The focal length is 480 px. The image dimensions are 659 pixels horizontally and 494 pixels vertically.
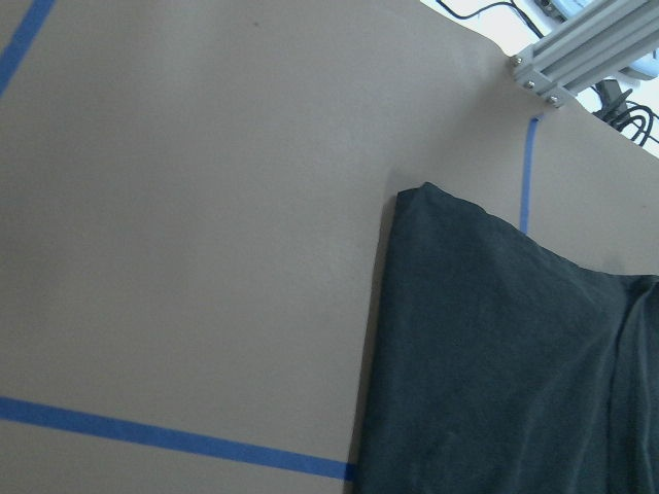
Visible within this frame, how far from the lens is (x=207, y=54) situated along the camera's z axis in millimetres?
325

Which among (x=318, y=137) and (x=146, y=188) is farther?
(x=318, y=137)

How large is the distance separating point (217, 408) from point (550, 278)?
1.014ft

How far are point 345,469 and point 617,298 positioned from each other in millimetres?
330

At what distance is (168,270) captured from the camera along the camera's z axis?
0.28 meters

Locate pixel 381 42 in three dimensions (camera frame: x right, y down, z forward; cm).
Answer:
(4.4, -17.5, 40.5)

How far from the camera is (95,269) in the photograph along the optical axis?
260 mm

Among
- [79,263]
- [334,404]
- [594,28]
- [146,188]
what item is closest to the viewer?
[79,263]

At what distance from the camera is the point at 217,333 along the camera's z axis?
28.2 cm

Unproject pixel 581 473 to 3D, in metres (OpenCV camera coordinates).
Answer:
(0.206, 0.184, 0.390)

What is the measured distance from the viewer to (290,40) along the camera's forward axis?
0.36m

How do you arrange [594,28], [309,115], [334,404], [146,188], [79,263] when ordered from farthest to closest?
[594,28]
[309,115]
[334,404]
[146,188]
[79,263]

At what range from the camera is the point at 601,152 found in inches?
20.52

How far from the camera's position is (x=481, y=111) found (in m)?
0.44

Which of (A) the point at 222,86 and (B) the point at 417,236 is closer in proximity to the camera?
(A) the point at 222,86

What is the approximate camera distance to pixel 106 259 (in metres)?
0.26

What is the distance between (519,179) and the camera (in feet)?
1.46

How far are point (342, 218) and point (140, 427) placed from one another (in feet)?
0.60

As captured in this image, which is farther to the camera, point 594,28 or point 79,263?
point 594,28

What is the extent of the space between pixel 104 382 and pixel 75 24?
21.2 cm

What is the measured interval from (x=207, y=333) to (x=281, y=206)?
9.8cm

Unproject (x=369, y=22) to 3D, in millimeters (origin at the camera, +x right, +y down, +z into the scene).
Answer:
(33, -192, 404)

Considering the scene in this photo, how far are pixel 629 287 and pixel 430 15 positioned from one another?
33.1 centimetres
